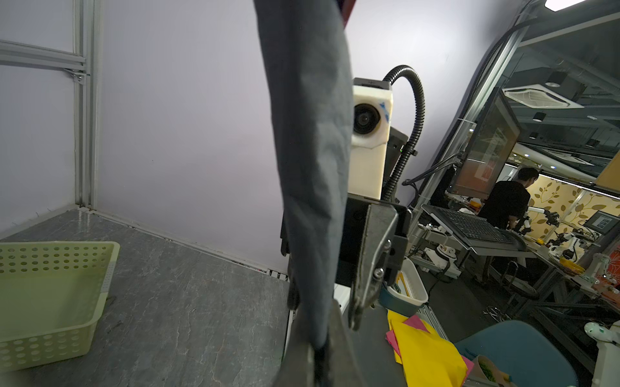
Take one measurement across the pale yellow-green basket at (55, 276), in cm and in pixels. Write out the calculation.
Real size ≈ 22.1 cm
Edges: (59, 241), (59, 360)
Apparent size = 360 − 241 = 119 px
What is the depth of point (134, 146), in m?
0.669
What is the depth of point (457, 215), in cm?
69.7
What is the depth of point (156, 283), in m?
0.554
